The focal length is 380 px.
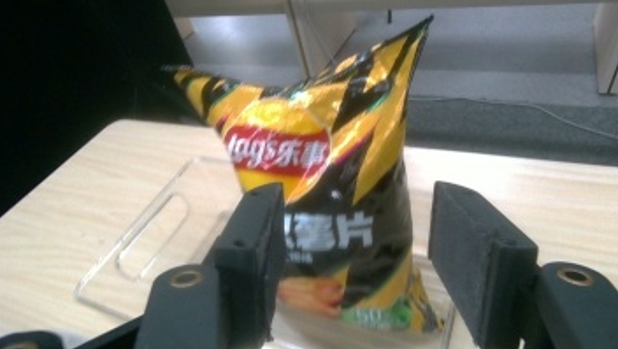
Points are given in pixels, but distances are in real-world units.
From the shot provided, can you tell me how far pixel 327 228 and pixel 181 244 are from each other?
24.3 cm

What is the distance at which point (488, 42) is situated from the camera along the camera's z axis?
66.33 inches

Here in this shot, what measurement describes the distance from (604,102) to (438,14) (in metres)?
0.966

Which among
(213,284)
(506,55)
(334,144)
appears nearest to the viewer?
(213,284)

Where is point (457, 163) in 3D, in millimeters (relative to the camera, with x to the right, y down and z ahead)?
(153, -11, 389)

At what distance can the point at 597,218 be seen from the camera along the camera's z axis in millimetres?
305

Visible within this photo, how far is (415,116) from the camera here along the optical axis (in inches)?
57.33

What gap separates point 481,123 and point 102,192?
1243 mm

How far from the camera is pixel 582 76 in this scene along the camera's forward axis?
1.391 meters

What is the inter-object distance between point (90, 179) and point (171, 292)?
53.3 centimetres

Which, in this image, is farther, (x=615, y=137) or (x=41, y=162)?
(x=41, y=162)

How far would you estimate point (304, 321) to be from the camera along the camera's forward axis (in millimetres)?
303

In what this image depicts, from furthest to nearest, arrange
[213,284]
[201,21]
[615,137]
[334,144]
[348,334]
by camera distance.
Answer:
[201,21], [615,137], [348,334], [334,144], [213,284]

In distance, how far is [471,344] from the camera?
0.261 meters

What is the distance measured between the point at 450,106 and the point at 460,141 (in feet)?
0.655

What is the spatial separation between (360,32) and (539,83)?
0.910 m

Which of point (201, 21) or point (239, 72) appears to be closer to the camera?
point (239, 72)

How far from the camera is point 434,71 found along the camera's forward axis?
1.627 metres

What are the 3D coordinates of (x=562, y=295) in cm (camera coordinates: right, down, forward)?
(4.1, 1.9, 5.9)

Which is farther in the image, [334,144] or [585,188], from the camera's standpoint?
[585,188]

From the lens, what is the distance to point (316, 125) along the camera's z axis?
0.654ft

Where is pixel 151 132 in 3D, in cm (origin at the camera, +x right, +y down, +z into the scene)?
(-23.0, -6.1, 57.1)

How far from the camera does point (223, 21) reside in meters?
2.532
